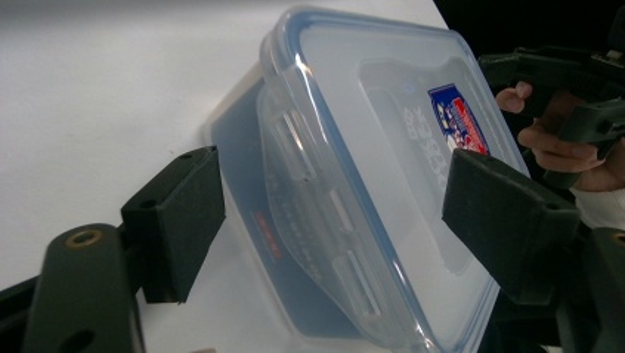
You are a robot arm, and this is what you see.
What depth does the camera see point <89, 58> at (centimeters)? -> 11.7 cm
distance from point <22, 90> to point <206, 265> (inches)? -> 3.2 in
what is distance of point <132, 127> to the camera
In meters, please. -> 0.120 m
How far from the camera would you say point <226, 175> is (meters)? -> 0.133 m
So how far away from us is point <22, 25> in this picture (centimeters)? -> 10.6 cm
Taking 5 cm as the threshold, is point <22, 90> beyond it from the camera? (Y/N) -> Y
